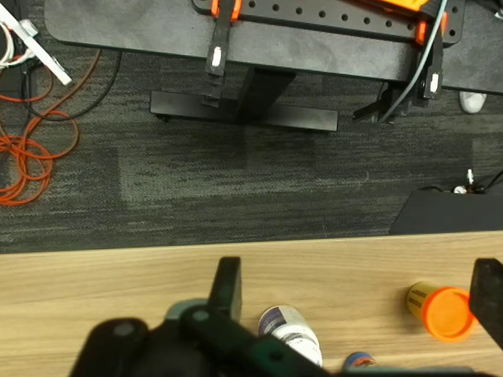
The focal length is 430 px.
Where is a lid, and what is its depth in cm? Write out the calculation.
Location: (448, 318)
Edges: (440, 288), (455, 342)
Span in pixels = √((455 - 440)² + (342 - 288)²) = 56 px
Actual span ≈ 5.1 cm
Depth = focal length · actual span / span in pixels = 430 · 5.1 / 56 = 39.2 cm
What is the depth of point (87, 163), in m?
1.408
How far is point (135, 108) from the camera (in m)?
1.421
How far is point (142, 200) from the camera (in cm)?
143.9
